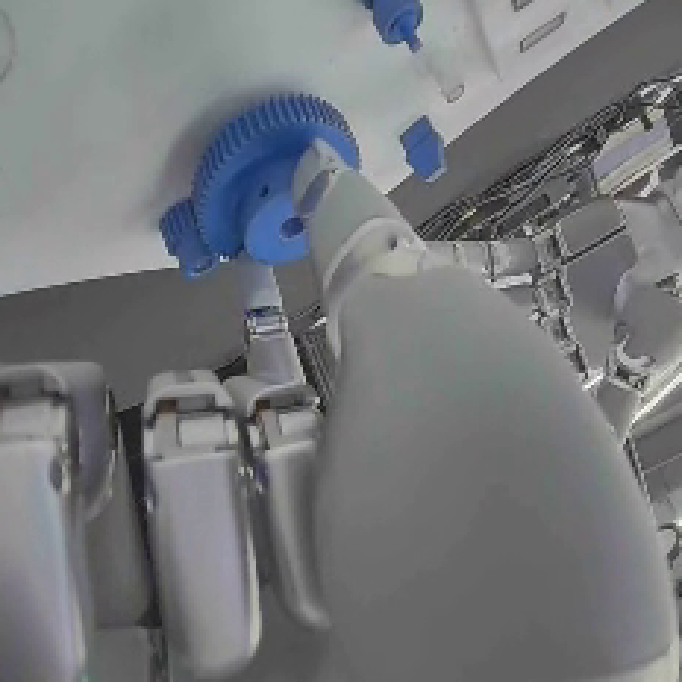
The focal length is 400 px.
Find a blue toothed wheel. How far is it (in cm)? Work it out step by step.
Pixel: (239, 198)
Opposite edges: (220, 255), (317, 100)
Size in pixels = √((317 − 220)² + (255 − 100)²) = 183 px
True size ≈ 5.7 cm
Distance = focal length × true size / size in pixels = 400 × 5.7 / 183 = 12.5 cm
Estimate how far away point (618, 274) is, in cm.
21.7
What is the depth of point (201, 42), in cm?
8.1
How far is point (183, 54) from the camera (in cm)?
8.1
